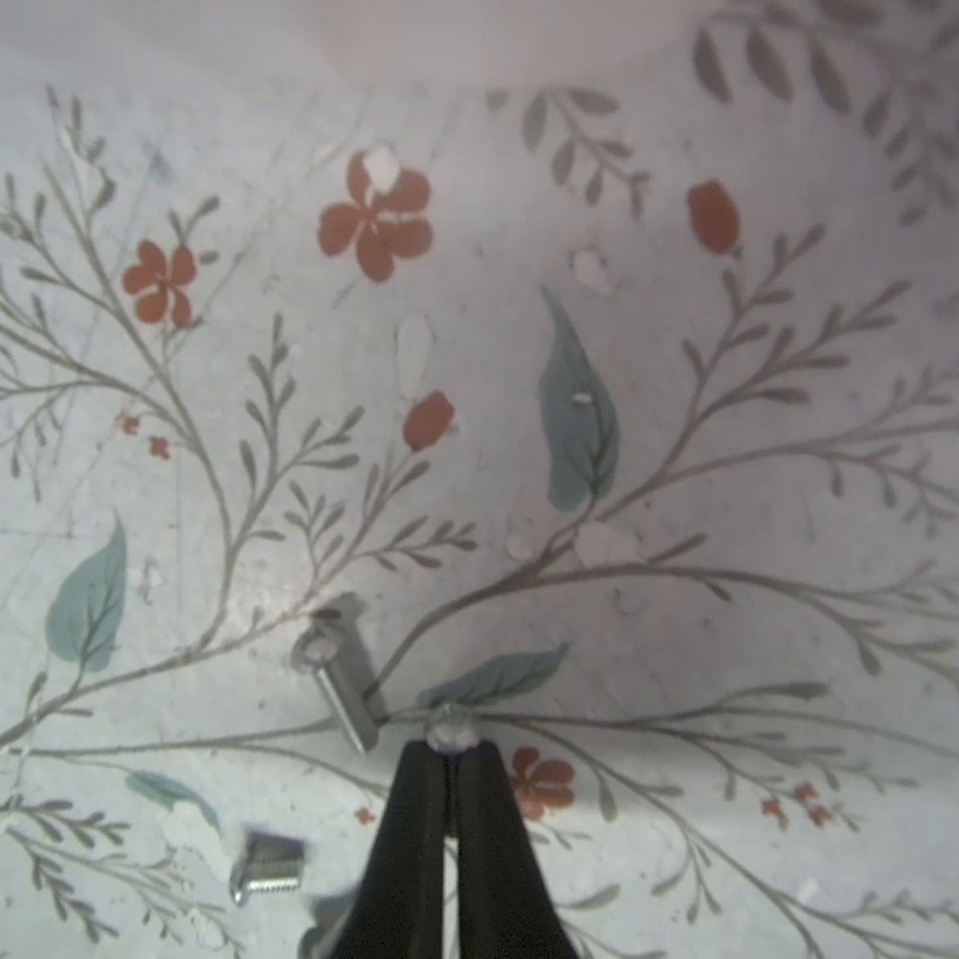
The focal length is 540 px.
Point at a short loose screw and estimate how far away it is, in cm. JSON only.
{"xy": [265, 865], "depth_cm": 11.1}
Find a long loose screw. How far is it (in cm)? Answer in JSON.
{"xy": [340, 677], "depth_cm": 9.9}
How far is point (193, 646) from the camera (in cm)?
10.2
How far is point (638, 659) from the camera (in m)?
0.094
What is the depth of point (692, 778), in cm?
9.8
